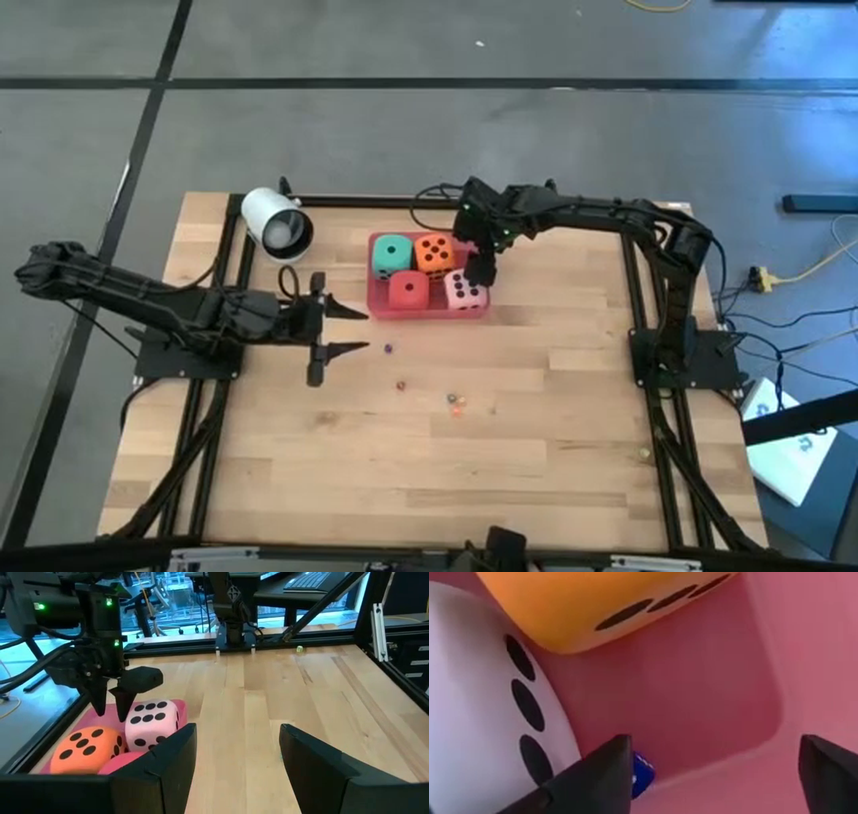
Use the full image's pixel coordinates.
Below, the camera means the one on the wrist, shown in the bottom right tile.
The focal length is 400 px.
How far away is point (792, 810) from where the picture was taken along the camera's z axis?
15.8cm

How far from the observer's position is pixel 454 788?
0.273ft

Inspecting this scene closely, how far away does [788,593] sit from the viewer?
15.6cm

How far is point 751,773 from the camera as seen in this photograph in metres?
0.159

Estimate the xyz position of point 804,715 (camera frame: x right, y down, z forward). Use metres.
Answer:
(0.065, 0.009, 0.157)

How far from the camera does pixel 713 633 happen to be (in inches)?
6.18

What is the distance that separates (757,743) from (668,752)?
1.42 inches

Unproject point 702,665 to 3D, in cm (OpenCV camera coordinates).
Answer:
(2.4, -1.1, 15.8)

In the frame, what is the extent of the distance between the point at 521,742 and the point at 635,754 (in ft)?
0.215

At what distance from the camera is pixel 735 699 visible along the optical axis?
15.8 centimetres

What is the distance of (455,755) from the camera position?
0.085 m

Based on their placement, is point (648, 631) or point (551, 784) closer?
point (551, 784)

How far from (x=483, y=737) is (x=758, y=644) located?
0.109 m

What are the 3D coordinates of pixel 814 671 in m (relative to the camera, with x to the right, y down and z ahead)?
(0.070, -0.009, 0.157)

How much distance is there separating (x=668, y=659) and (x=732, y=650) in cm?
2.6

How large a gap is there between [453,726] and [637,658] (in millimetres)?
81

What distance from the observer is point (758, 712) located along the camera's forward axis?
0.158 metres

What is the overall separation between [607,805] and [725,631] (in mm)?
97

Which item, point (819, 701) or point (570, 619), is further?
point (819, 701)

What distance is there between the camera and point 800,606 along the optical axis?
0.512 ft

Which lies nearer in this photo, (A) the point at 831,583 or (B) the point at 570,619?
(B) the point at 570,619
